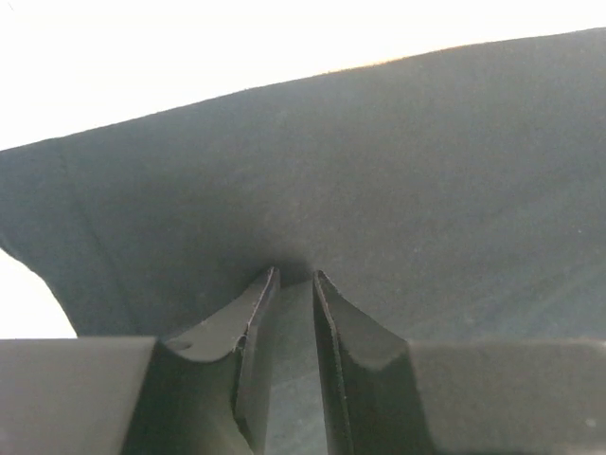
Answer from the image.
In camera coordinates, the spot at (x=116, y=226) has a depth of 122 mm.
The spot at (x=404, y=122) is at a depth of 140 mm.
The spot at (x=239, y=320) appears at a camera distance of 89 mm.
